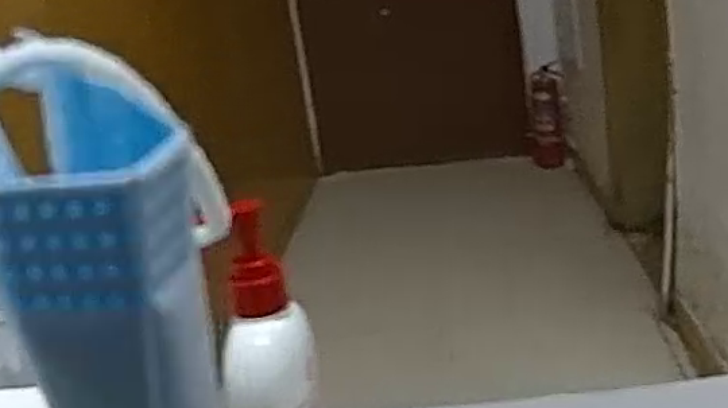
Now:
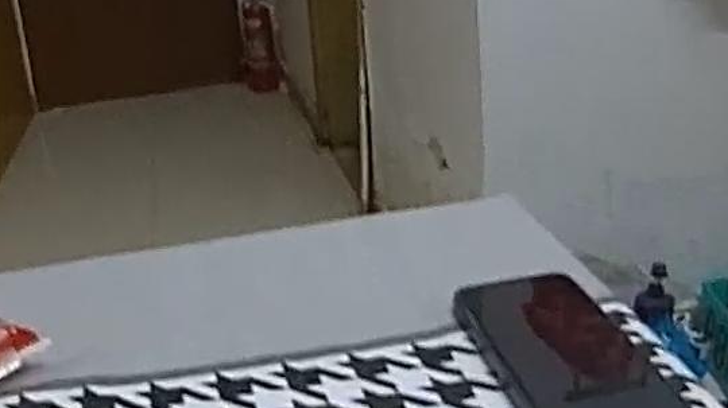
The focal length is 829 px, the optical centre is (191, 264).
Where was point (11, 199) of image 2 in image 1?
[299, 265]
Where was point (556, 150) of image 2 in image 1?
out of view
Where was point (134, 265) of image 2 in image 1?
out of view
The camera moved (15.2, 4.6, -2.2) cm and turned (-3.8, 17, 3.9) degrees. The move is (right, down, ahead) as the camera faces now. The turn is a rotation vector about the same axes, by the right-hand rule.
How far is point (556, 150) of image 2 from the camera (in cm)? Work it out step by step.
In image 1: out of view, so can't triangulate
Depth by eye ≈ 134.8 cm
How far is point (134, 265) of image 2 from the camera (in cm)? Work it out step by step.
In image 1: out of view, so can't triangulate
Depth by eye ≈ 57.6 cm
